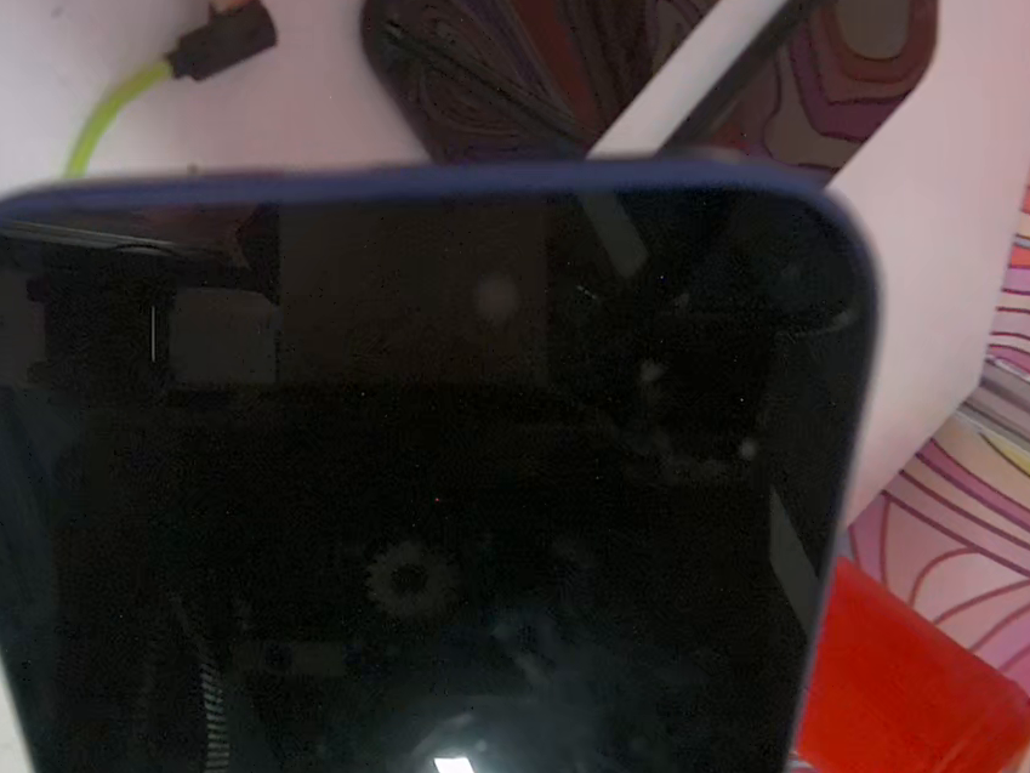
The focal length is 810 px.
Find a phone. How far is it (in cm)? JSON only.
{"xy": [396, 456], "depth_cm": 6.1}
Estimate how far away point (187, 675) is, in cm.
7.0
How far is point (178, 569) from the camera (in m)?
0.065
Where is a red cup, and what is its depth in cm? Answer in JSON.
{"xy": [922, 725], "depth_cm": 42.2}
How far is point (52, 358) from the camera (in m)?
0.059
